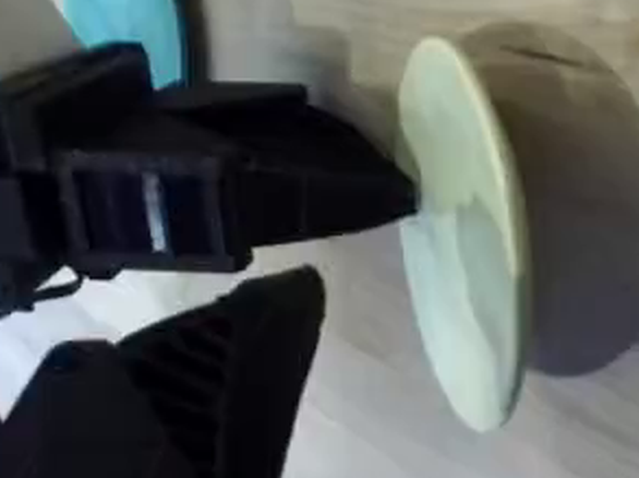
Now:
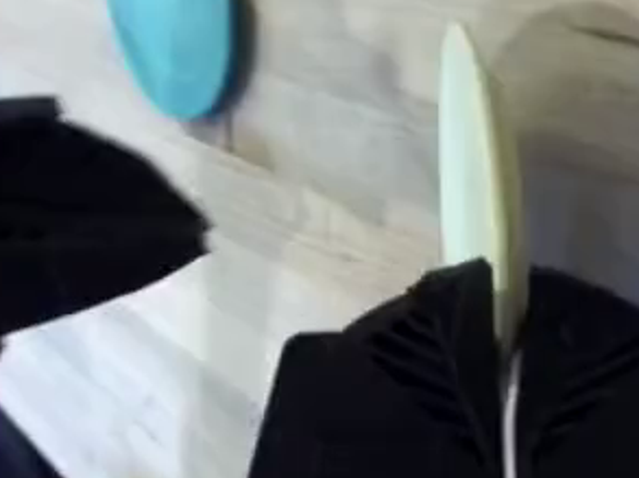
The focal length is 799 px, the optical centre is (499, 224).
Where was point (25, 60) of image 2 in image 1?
hidden
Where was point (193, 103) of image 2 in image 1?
hidden
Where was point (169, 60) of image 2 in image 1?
hidden
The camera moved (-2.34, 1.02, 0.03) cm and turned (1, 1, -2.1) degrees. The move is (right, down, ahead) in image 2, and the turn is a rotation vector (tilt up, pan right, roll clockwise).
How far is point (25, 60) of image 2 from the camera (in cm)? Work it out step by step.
In image 1: hidden, so can't triangulate
Estimated depth ≈ 53.3 cm
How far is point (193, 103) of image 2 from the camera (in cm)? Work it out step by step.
In image 1: hidden, so can't triangulate
Estimated depth ≈ 38.6 cm
